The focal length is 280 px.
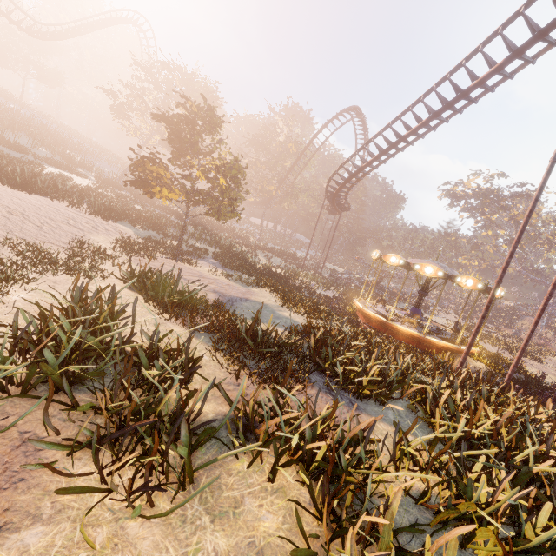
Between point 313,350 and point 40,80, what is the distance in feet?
214

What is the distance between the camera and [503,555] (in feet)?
11.0

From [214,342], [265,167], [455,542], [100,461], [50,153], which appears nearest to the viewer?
[455,542]

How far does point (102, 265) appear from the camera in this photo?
33.7ft

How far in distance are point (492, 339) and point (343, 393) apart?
31.4 meters

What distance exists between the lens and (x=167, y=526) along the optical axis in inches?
114

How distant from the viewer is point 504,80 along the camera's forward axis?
45.9 ft

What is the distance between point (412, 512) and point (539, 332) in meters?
57.1

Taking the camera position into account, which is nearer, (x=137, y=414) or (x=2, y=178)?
(x=137, y=414)

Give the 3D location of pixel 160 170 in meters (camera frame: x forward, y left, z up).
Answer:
(11.91, 5.04, 4.60)

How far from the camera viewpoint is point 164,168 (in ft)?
37.2

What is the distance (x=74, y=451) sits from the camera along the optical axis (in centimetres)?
326

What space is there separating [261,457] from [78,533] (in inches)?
85.2

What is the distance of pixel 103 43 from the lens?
52.2 m

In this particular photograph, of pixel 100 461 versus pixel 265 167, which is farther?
pixel 265 167

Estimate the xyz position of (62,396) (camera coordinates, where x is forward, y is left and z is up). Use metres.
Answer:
(4.06, 3.14, -1.73)

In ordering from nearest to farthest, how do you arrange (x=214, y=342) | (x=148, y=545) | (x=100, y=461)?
1. (x=148, y=545)
2. (x=100, y=461)
3. (x=214, y=342)

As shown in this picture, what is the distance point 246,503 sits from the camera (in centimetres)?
338

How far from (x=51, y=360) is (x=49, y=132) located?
128 feet

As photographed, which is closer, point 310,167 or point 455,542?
point 455,542

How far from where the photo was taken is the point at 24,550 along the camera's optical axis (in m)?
2.38

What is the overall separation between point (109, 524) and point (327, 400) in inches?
174

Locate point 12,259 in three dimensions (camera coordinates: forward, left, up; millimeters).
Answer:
(7637, 7291, 513)
